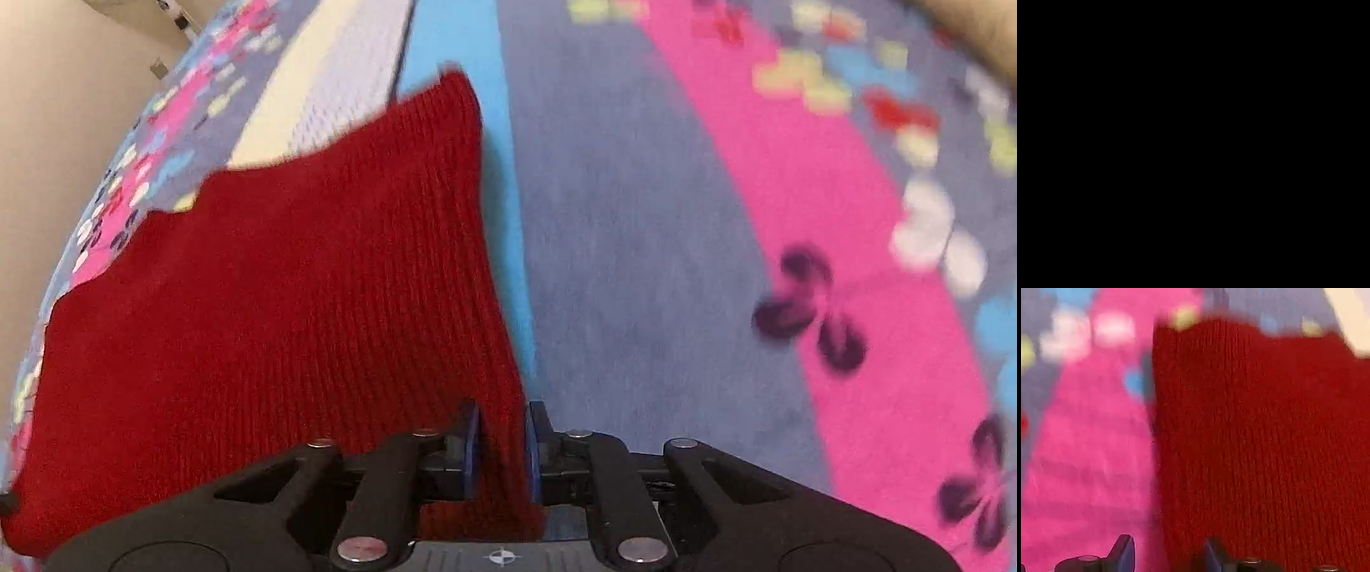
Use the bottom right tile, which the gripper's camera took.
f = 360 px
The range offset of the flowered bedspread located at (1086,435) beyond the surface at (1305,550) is 6.2 cm.
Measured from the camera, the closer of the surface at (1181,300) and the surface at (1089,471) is the surface at (1089,471).
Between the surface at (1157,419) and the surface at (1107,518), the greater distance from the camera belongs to the surface at (1157,419).
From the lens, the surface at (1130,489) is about 22.4 cm away.
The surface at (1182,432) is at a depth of 24.0 cm.
